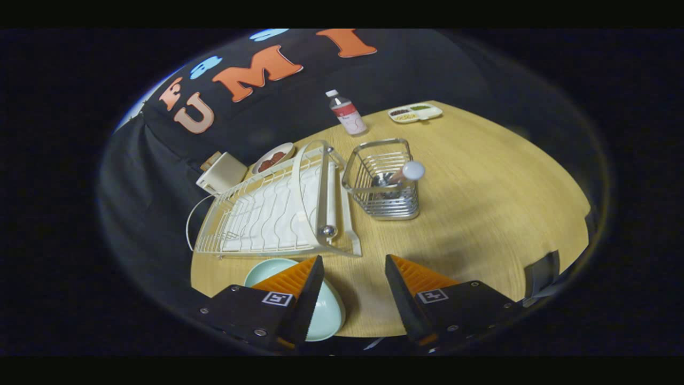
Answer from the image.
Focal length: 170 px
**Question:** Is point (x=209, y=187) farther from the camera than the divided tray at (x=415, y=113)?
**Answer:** yes

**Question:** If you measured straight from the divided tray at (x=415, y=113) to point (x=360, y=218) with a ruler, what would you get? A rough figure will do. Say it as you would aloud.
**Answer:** thirty-six centimetres

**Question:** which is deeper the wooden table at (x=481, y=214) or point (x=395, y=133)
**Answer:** point (x=395, y=133)

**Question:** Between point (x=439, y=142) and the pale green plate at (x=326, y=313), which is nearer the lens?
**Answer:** the pale green plate at (x=326, y=313)

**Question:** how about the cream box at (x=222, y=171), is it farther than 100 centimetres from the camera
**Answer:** no

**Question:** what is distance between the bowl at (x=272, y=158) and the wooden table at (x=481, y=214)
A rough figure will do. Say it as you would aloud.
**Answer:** sixty-four centimetres

